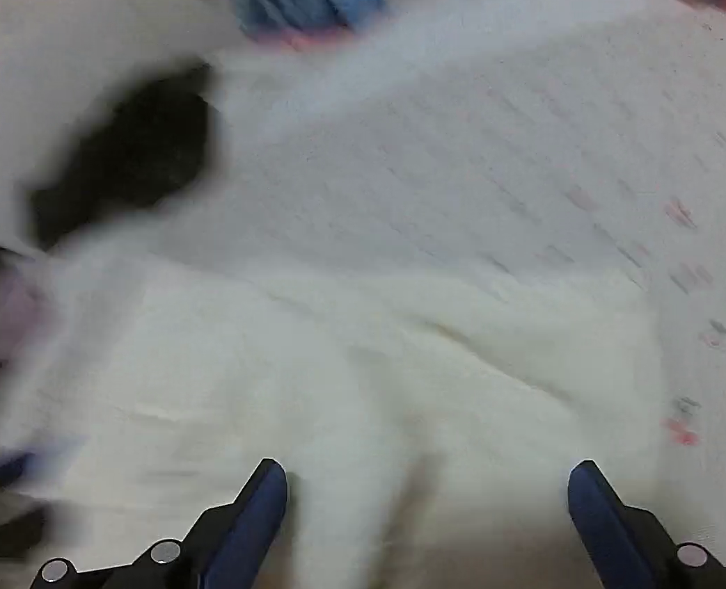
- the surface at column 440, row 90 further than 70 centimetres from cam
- no
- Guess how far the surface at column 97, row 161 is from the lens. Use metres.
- 0.740 metres
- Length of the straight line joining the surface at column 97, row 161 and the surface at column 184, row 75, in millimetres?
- 247 millimetres
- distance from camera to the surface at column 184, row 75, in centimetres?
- 77.0 centimetres
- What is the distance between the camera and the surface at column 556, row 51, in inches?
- 15.6 inches
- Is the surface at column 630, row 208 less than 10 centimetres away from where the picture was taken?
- no
